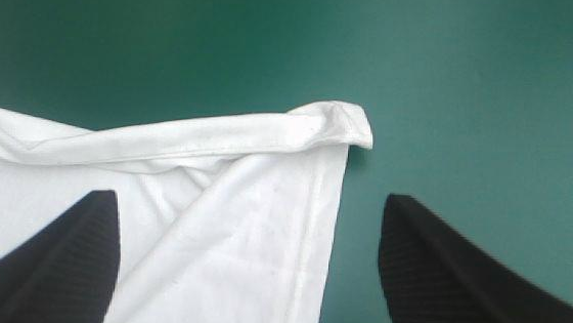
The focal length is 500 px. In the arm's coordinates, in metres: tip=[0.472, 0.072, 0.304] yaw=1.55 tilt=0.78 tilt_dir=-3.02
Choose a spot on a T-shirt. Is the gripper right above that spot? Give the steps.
T-shirt: pixel (226, 263)
Spot straight below the gripper: (291, 284)
Error right in the picture ~ -0.042 m
Error up in the picture ~ 0.012 m
Picture right, in the arm's axes = (cos(yaw), sin(yaw)) = (cos(1.55), sin(1.55)) = (0.021, 1.000)
Picture up, in the arm's axes = (-sin(yaw), cos(yaw)) = (-1.000, 0.021)
Move = error right * picture right + error up * picture up = -0.042 * (0.021, 1.000) + 0.012 * (-1.000, 0.021) = (-0.013, -0.042) m
Target = tip + move = (0.472, 0.072) + (-0.013, -0.042) = (0.459, 0.030) m
Distance to move = sqrt((-0.013)**2 + (-0.042)**2) = 0.044 m
Lined up (within 0.02 m)? 0.044 >= 0.02, so no
